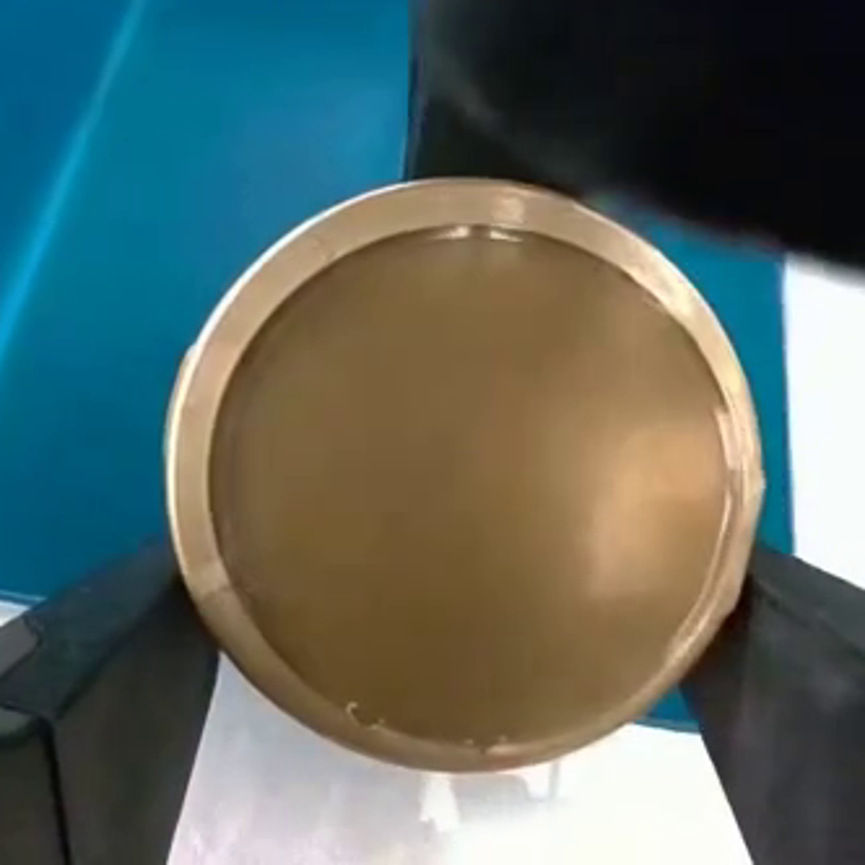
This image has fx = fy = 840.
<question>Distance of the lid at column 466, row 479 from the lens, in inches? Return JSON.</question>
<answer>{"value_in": 3.4}</answer>
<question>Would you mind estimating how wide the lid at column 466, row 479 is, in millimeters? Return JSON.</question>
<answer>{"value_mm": 60}</answer>
